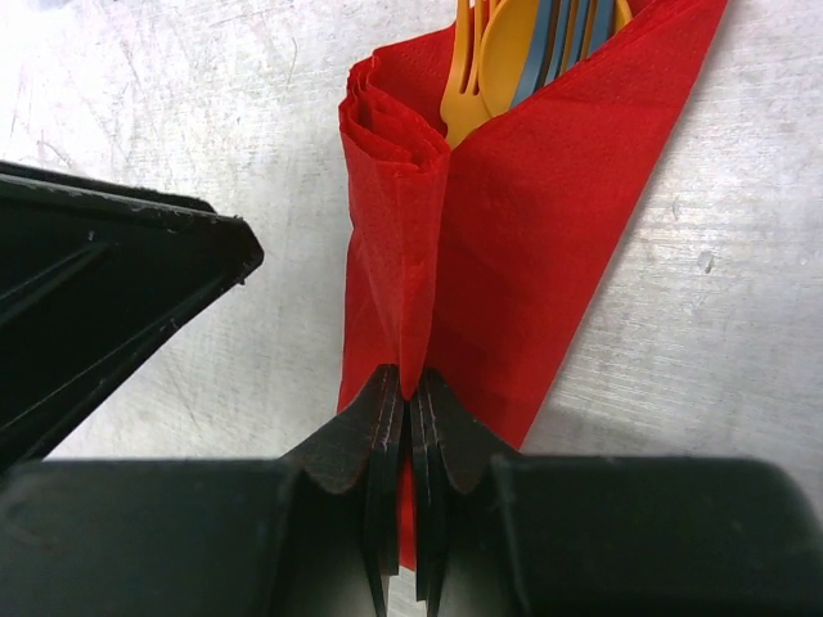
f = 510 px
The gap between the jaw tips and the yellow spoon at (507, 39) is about 99 mm.
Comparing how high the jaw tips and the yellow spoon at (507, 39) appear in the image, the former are lower.
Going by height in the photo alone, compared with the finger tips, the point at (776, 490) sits lower.
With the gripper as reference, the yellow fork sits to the right.
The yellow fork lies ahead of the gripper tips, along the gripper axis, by 61 mm.
